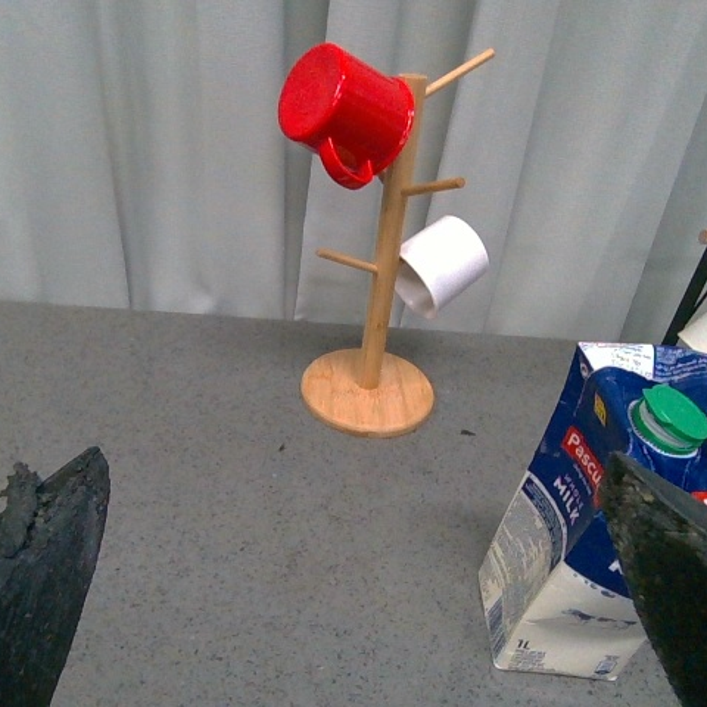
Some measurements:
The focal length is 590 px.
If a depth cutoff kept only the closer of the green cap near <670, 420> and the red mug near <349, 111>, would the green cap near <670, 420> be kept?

Yes

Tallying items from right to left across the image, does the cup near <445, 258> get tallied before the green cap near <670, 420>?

No

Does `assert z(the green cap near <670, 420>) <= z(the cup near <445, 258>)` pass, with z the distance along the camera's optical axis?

Yes

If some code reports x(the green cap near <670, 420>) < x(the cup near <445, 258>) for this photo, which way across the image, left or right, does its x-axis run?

Left

